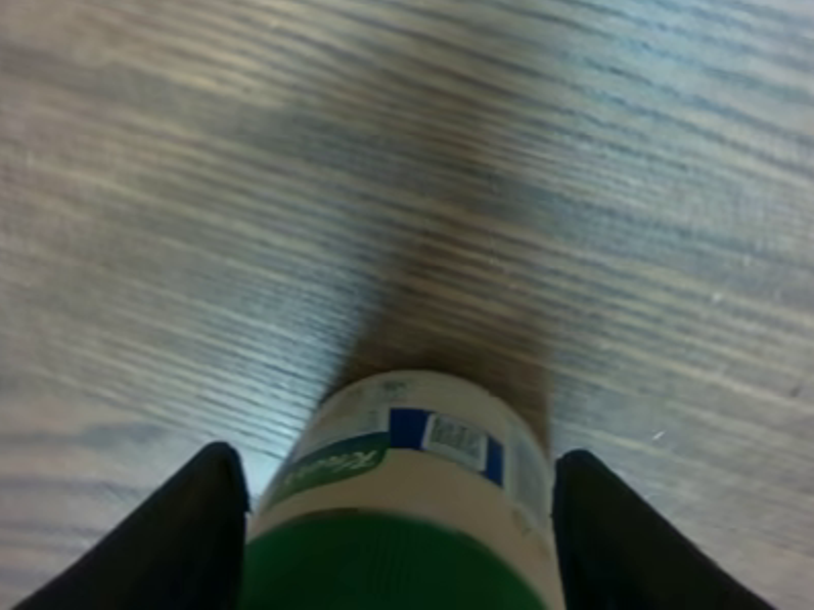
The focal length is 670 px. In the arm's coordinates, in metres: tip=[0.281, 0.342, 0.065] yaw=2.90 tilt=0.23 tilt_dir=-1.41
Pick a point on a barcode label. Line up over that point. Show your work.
Barcode label: at (453, 439)
Where the gripper would land: (445, 316)
Offset right in the picture ≈ 0.004 m
Offset up in the picture ≈ -0.010 m
Picture right, in the arm's axes = (cos(yaw), sin(yaw)) = (cos(2.90), sin(2.90)) = (-0.971, 0.239)
Picture up, in the arm's axes = (-sin(yaw), cos(yaw)) = (-0.239, -0.971)
Move = offset right × picture right + offset up × picture up = 0.004 × (-0.971, 0.239) + (-0.010) × (-0.239, -0.971) = (-0.001, 0.011) m
Target = tip + move = (0.281, 0.342) + (-0.001, 0.011) = (0.280, 0.353) m
Distance to move = √((-0.001)² + 0.011²) = 0.011 m
Lined up before moving (within 0.02 m)? 0.011 < 0.02, so yes
